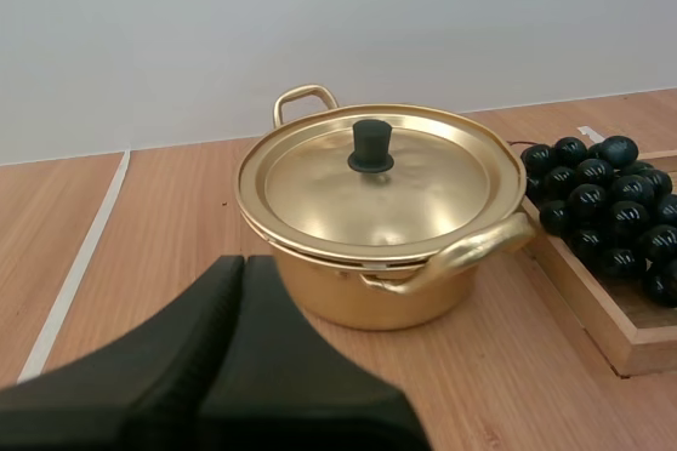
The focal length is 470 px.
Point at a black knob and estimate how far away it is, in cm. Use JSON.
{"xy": [373, 144], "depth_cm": 27.1}
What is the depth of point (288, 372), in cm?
6.3
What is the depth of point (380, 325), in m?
0.27
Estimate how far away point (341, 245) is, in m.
0.23
